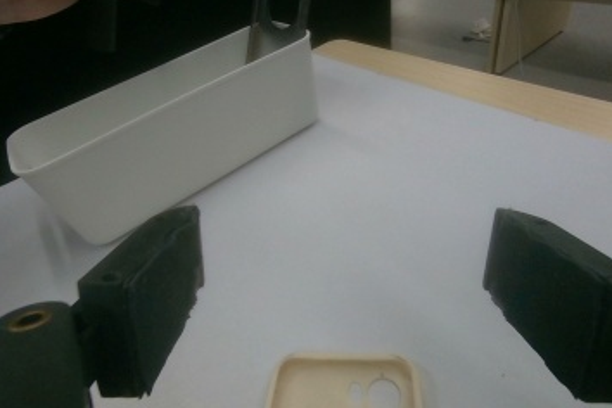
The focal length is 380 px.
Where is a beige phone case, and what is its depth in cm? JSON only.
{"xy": [344, 382], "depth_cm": 21.1}
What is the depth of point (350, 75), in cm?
49.2
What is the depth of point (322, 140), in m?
0.393
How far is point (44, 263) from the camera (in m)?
0.335
